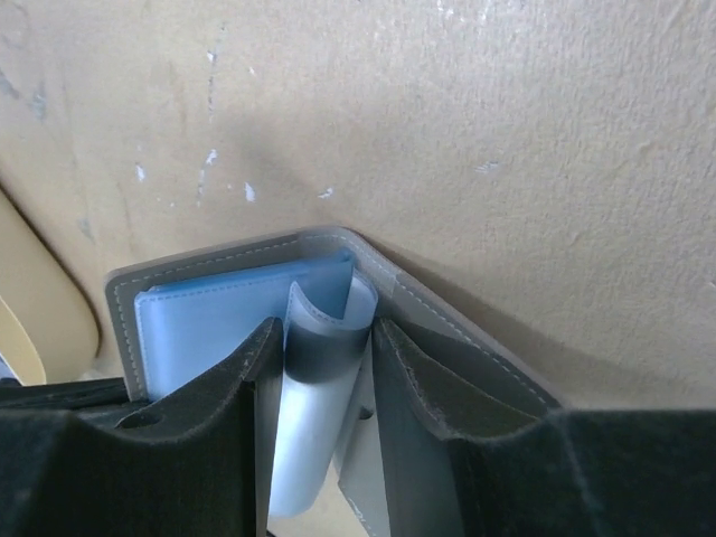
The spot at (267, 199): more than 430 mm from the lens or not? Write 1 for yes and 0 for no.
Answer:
0
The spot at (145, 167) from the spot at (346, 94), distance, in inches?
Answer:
4.6 in
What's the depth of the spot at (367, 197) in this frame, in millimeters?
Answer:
149 mm
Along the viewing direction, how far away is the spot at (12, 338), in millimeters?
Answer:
353 mm
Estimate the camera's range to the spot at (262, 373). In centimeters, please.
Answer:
10.1 cm
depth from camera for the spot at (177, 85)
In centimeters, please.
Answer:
17.8 cm
